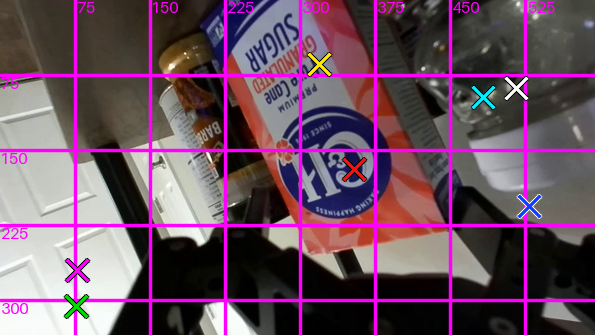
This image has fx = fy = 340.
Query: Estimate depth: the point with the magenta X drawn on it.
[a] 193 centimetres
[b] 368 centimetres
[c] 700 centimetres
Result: [a]
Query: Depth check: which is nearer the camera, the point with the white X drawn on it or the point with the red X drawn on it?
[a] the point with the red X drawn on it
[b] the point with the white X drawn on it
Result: [b]
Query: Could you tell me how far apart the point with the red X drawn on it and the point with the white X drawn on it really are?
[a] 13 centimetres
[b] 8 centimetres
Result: [b]
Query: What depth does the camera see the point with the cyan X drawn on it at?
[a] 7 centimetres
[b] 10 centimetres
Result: [b]
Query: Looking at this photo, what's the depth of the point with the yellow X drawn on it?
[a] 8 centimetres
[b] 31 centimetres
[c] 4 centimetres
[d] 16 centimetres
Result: [d]
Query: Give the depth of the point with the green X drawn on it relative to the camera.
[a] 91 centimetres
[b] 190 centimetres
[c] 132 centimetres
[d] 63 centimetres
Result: [b]
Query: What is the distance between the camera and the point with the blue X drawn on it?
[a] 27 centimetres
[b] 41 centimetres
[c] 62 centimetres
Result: [b]
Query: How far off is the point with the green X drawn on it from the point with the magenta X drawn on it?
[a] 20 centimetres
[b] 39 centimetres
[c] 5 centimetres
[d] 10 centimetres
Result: [a]
